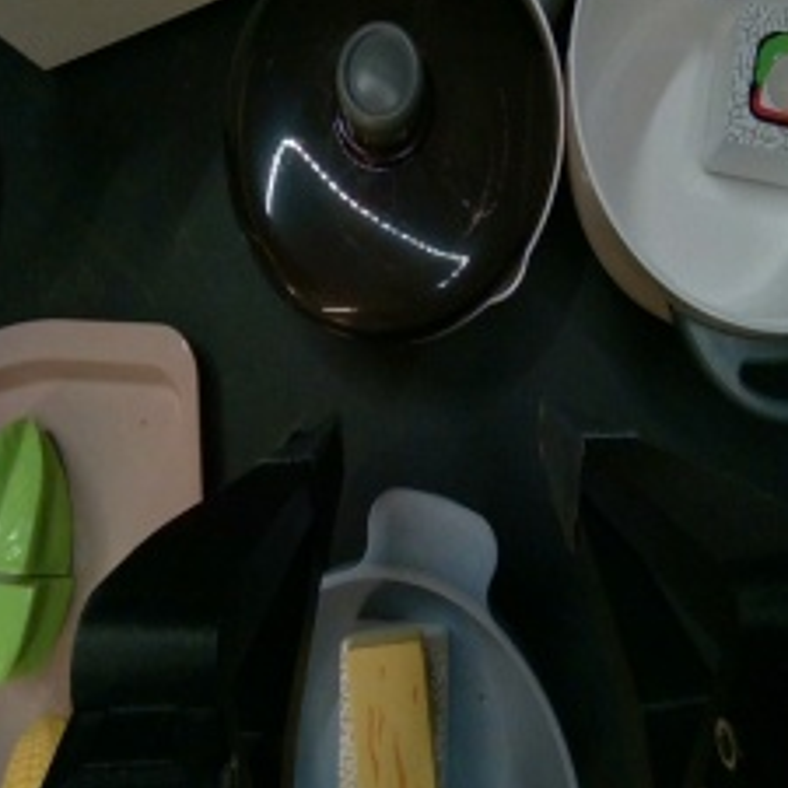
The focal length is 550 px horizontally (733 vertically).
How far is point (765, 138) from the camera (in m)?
0.182
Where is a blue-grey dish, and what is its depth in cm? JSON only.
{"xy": [492, 705], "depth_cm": 19.8}
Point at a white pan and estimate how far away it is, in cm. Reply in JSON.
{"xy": [653, 152], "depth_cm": 20.5}
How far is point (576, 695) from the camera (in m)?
0.196
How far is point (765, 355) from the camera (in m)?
0.162
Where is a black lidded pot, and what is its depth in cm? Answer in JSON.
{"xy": [394, 127], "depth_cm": 16.8}
